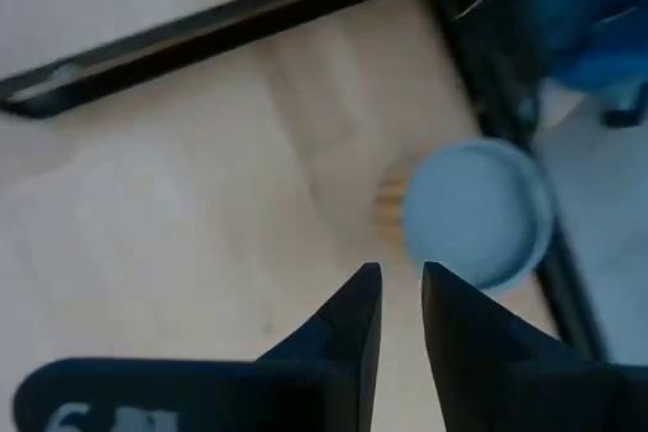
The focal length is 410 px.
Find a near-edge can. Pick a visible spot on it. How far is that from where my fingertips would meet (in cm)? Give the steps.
Where the fingertips would meet: at (398, 279), depth: about 11.0 cm
Near-edge can: at (473, 217), depth: about 17.1 cm
Ahead = object depth - fingertip depth = 17.1 - 11.0 = 6.1 cm
Right of the fingertips: about 3.7 cm
Down from the fingertips: about -1.5 cm
Total distance = sqrt(ahead^2 + right^2 + down^2) = sqrt(6.1^2 + 3.7^2 + (-1.5)^2) = 7.3 cm
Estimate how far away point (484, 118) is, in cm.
22.8
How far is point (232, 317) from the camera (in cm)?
21.1
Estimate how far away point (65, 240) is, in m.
0.197
